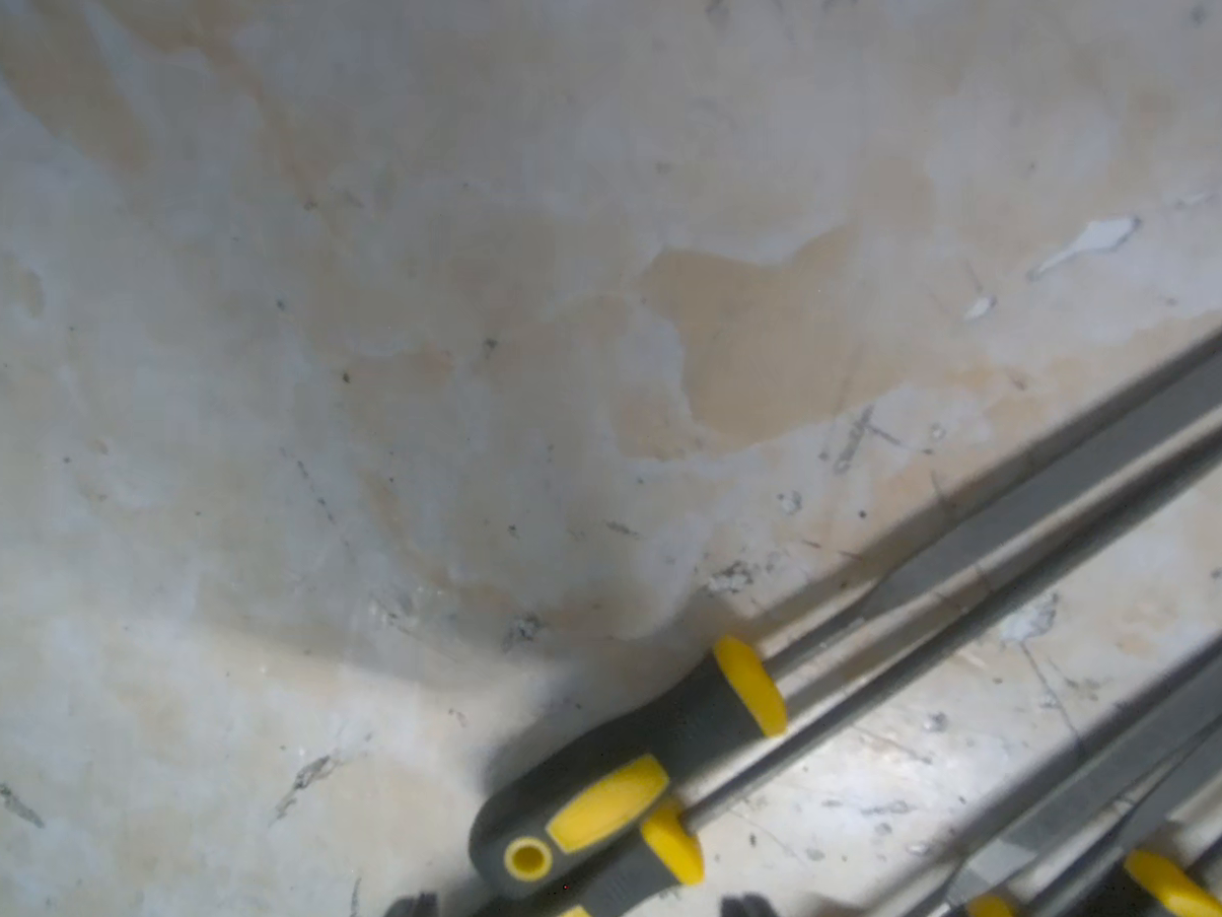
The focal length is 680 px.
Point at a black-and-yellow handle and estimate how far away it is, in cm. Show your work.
Pixel: (582, 797)
Opposite edges: (476, 869), (767, 674)
Span in the image = √((767 - 476)² + (869 - 674)²) = 350 px
Physical span ≈ 6.1 cm
Distance from the camera = focal length × physical span / span in the image = 680 × 6.1 / 350 = 11.9 cm
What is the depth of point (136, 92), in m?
0.104
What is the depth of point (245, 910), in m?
0.147
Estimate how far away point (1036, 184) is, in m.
0.098
